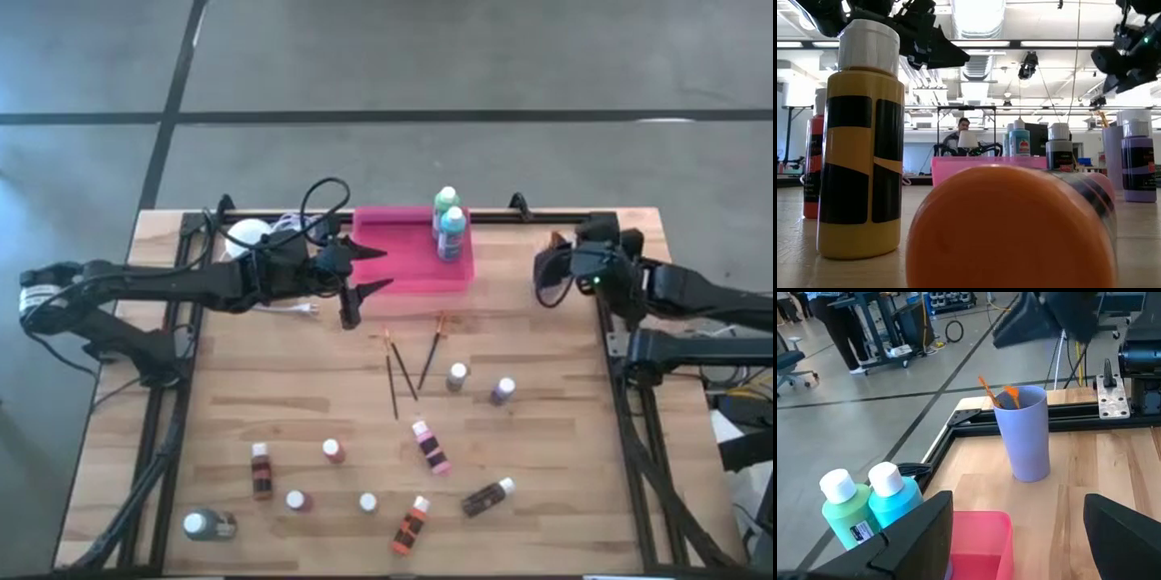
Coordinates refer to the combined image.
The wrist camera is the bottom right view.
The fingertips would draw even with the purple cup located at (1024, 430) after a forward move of 12.9 inches.
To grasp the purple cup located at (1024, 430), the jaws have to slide right.
